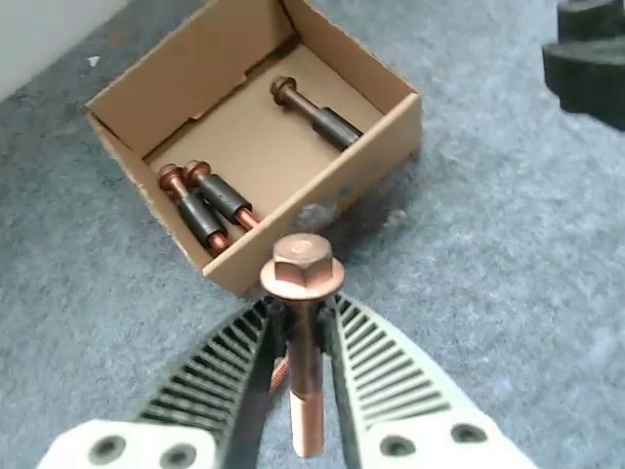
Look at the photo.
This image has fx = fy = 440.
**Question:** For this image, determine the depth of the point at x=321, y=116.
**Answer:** Approx. 28.5 centimeters

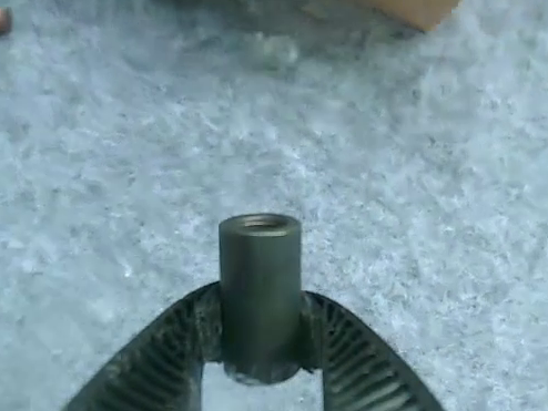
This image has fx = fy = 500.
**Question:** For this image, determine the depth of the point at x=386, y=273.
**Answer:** Approx. 17.5 centimeters

